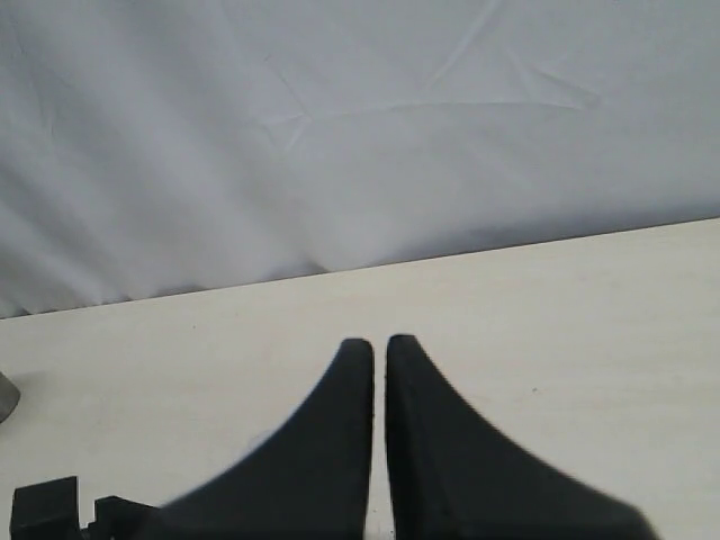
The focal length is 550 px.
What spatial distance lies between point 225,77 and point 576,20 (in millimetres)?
290

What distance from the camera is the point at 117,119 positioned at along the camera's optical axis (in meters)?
0.544

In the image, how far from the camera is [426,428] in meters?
0.078

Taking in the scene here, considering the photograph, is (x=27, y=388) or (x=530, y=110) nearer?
(x=530, y=110)

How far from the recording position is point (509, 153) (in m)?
0.499

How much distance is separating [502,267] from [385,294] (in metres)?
0.119

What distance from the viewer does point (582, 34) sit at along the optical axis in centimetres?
42.0

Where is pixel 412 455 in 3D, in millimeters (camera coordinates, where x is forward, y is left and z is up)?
(73, -7, -27)

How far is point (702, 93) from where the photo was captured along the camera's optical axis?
1.407 feet

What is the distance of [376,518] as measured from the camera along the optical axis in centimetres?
39.3

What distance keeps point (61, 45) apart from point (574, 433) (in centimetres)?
52.8

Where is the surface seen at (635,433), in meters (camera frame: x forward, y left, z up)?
(0.372, -0.184, -0.123)

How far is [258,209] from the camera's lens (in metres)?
0.594

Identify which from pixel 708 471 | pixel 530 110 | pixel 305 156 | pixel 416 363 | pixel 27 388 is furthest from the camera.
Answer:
pixel 27 388

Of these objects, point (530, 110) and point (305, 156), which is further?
point (305, 156)

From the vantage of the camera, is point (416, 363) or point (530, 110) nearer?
point (416, 363)

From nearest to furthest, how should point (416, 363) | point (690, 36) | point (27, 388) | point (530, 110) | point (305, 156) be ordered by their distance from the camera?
point (416, 363) → point (690, 36) → point (530, 110) → point (305, 156) → point (27, 388)

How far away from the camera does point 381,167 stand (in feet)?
1.740

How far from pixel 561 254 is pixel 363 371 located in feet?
1.515

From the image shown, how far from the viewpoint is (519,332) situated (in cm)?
46.8

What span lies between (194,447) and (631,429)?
36.0 cm

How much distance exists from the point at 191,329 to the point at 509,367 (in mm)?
368

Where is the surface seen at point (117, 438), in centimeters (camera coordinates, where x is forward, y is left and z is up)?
(54.8, 23.6, -18.5)
